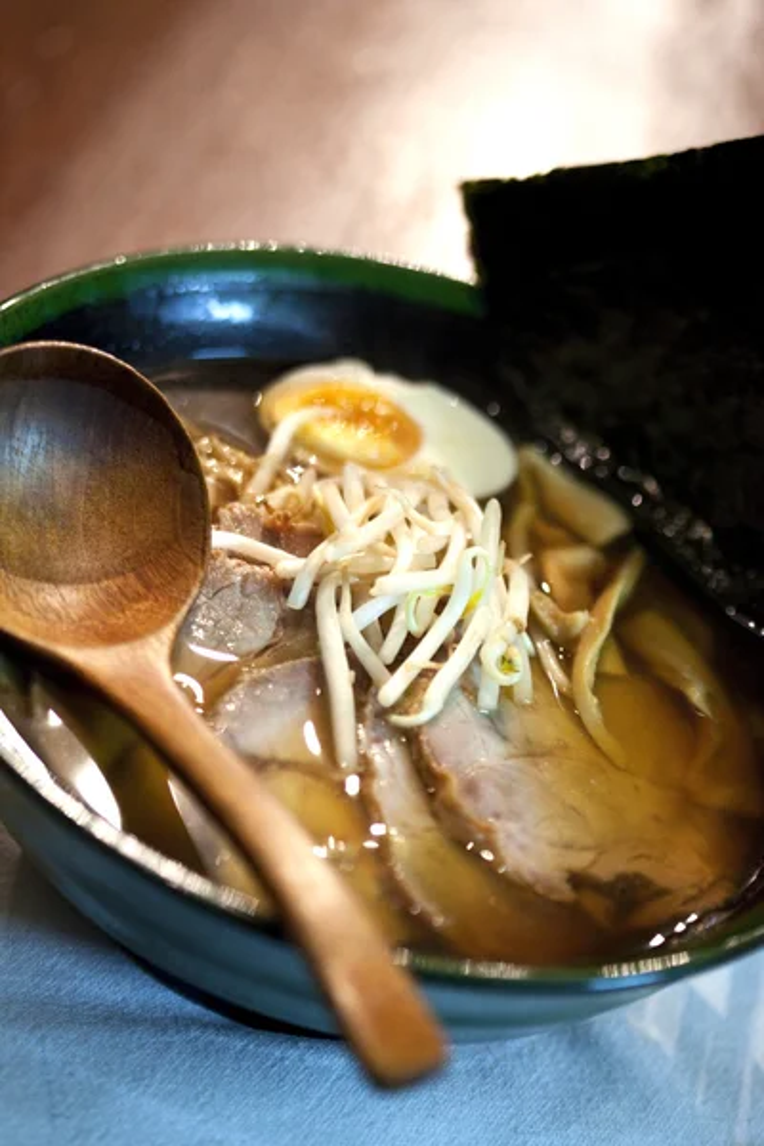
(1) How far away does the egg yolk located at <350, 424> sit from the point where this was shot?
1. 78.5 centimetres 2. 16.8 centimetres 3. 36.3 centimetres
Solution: 3.
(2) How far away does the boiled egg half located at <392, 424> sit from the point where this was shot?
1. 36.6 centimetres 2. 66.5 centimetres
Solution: 1.
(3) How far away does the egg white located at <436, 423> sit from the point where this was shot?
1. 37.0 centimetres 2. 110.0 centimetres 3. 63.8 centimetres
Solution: 1.
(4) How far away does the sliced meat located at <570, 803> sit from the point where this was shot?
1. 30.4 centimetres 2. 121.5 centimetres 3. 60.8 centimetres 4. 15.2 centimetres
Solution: 1.
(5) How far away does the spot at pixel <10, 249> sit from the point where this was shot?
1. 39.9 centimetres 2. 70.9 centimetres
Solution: 1.
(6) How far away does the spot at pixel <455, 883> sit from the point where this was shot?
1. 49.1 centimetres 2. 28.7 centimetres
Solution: 2.
